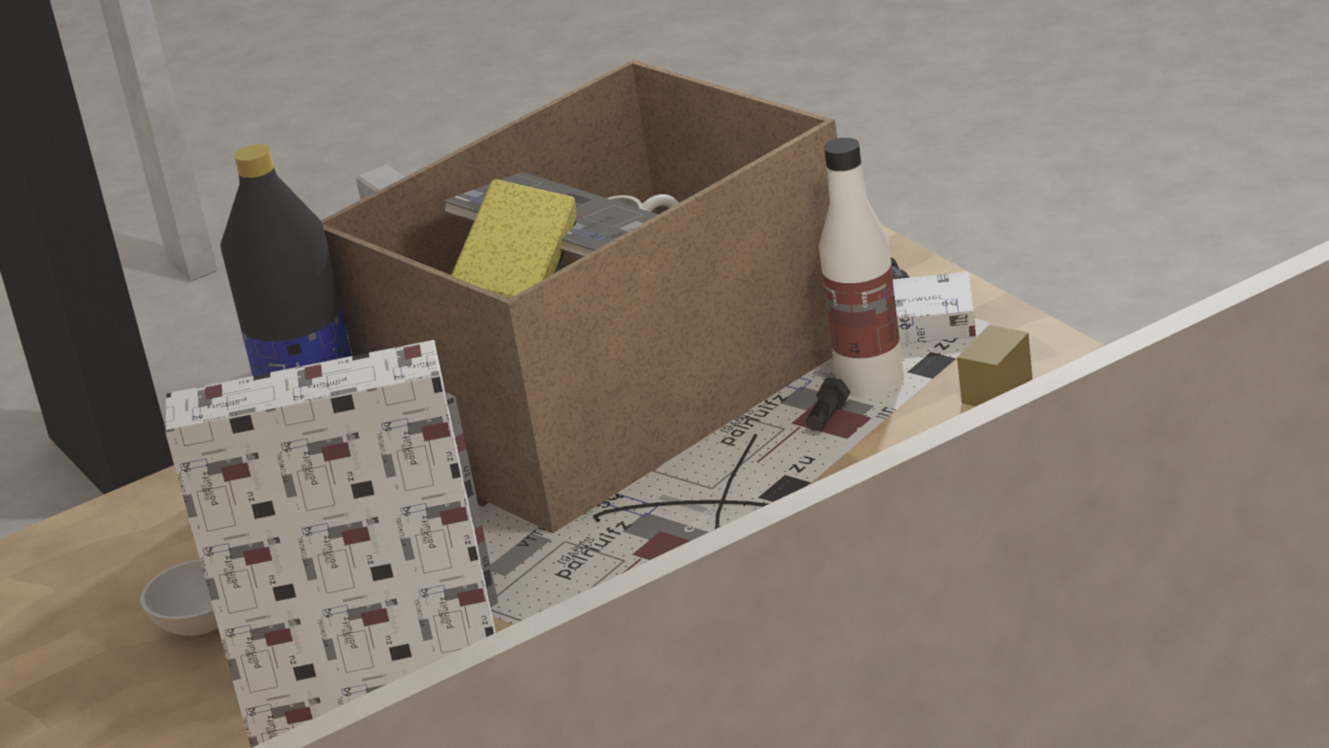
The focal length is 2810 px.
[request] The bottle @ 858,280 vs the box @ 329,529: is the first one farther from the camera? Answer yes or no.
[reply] Yes
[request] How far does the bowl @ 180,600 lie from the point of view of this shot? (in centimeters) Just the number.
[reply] 232
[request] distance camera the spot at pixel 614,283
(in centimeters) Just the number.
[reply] 231
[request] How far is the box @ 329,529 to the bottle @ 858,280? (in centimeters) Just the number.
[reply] 60
